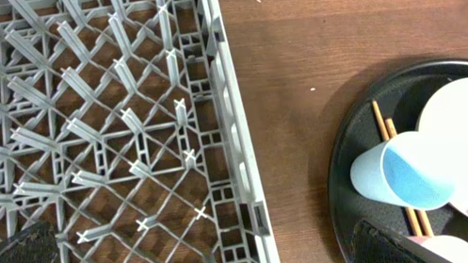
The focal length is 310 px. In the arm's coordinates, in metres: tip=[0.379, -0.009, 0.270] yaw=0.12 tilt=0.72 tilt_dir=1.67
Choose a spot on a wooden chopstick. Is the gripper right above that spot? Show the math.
Wooden chopstick: pixel (411, 217)
Where the gripper would land: (200, 218)
Gap right in the image ≈ 0.255 m
Gap up in the image ≈ 0.002 m
Image right, in the arm's axes = (cos(yaw), sin(yaw)) = (cos(0.12), sin(0.12)) = (0.993, 0.120)
Image up, in the arm's axes = (-sin(yaw), cos(yaw)) = (-0.120, 0.993)
Move = gap right × image right + gap up × image up = 0.255 × (0.993, 0.120) + 0.002 × (-0.120, 0.993) = (0.253, 0.033) m
Target = tip + move = (0.379, -0.009) + (0.253, 0.033) = (0.632, 0.024) m
Length of the move = √(0.253² + 0.033²) = 0.255 m
Lined up (within 0.02 m)? 0.255 ≥ 0.02, so no
